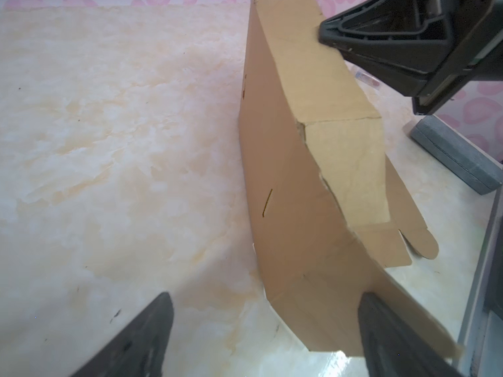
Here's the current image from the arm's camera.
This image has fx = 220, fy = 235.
Which border of the image, right or left, is farther from the grey block seen at (x=451, y=149)?
=> Left
The grey block seen at (x=451, y=149) sits toward which compass direction, west or east, if this photo was taken with the camera level and looking north?
=> East
